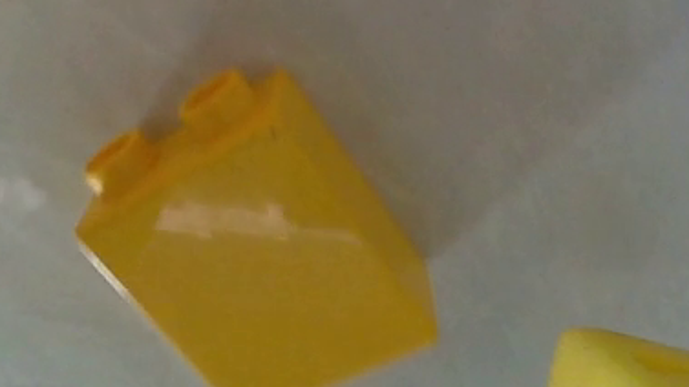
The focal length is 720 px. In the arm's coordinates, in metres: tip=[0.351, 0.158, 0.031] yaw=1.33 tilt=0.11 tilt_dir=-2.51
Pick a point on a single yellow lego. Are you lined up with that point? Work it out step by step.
Single yellow lego: at (253, 253)
Where the gripper would land: (265, 357)
Offset right in the image ≈ -0.002 m
Offset up in the image ≈ 0.016 m
Image right, in the arm's axes = (cos(yaw), sin(yaw)) = (cos(1.33), sin(1.33)) = (0.238, 0.971)
Image up, in the arm's axes = (-sin(yaw), cos(yaw)) = (-0.971, 0.238)
Move = offset right × image right + offset up × image up = -0.002 × (0.238, 0.971) + 0.016 × (-0.971, 0.238) = (-0.016, 0.002) m
Target = tip + move = (0.351, 0.158) + (-0.016, 0.002) = (0.335, 0.160) m
Distance to move = √((-0.016)² + 0.002²) = 0.016 m
Lined up (within 0.02 m)? 0.016 < 0.02, so yes
